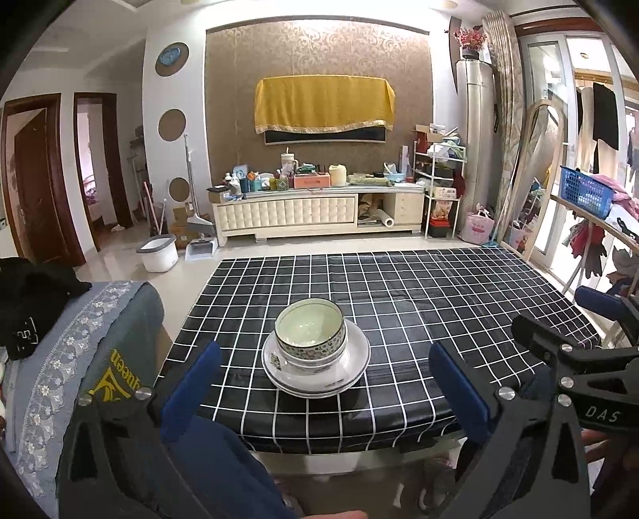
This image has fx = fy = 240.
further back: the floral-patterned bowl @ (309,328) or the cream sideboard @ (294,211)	The cream sideboard
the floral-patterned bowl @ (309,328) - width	0.10 m
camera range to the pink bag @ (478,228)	1.77 m
